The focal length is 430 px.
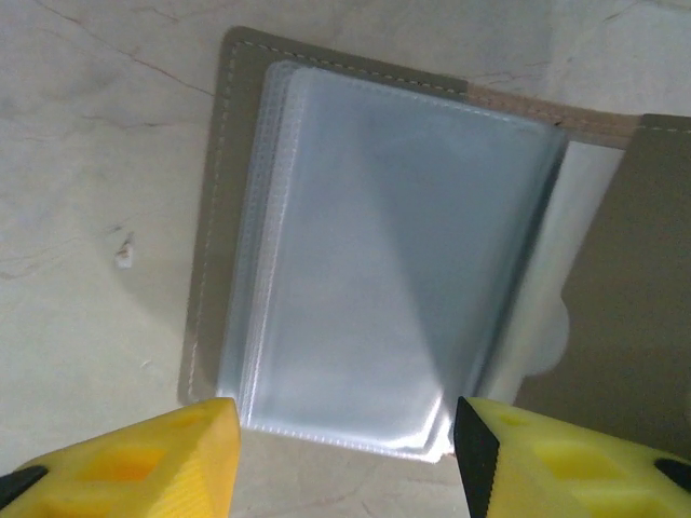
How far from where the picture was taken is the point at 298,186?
106 mm

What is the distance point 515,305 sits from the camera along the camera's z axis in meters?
0.11

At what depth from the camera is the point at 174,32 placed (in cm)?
10.3

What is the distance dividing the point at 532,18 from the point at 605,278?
0.07m

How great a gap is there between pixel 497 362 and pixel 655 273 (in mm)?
47

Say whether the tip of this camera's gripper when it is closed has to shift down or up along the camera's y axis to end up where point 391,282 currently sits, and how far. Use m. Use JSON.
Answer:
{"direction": "up", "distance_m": 0.030}

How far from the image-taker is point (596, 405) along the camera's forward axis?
12.2 centimetres

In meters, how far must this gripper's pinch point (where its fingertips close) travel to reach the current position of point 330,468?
0.06

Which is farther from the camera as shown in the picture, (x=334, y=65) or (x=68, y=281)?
(x=68, y=281)

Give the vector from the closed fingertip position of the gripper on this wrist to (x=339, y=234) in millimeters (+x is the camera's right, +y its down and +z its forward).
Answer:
(-2, -42, 14)

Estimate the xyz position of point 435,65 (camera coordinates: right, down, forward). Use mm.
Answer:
(23, -47, 101)

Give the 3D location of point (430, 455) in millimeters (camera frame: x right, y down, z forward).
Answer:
(26, 57, 122)

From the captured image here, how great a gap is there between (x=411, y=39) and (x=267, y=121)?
40 mm

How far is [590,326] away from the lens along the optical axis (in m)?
0.12

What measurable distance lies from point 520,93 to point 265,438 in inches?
4.91

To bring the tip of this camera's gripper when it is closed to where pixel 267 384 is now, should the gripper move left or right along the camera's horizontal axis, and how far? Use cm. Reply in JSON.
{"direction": "left", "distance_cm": 2.3}

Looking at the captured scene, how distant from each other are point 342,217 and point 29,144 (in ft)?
0.29

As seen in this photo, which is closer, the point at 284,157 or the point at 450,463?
the point at 284,157

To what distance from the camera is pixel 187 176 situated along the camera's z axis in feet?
0.37

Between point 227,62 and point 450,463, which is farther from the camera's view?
point 450,463

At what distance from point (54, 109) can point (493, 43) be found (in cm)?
11.3

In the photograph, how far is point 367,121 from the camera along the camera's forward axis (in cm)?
10.0

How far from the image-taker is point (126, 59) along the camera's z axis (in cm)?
10.6

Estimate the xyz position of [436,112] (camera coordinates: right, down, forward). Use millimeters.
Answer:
(22, -34, 98)

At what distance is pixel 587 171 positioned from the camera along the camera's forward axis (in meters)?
0.10
